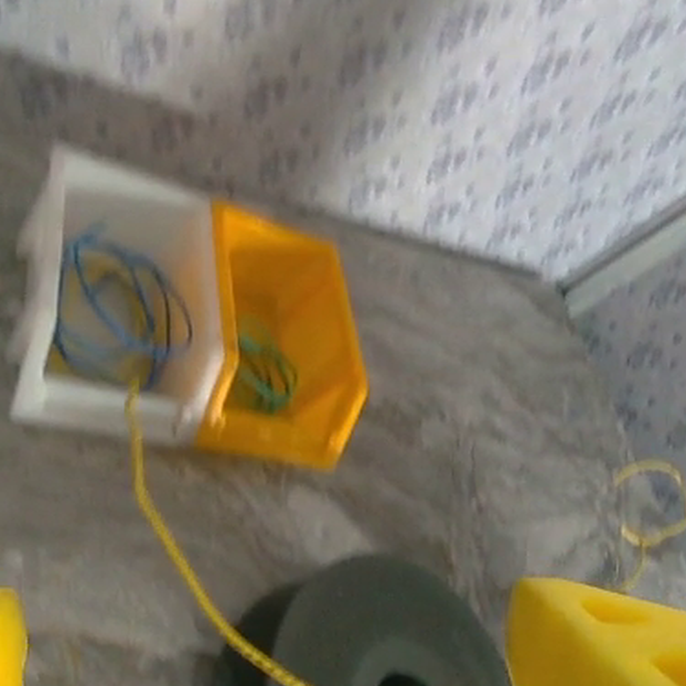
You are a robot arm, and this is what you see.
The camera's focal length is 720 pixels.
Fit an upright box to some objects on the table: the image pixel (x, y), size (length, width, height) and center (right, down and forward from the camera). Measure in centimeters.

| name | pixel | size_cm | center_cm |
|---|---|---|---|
| white plastic bin | [165, 222] | [17.9, 12.4, 7.9] | [-15.8, -2.4, 47.2] |

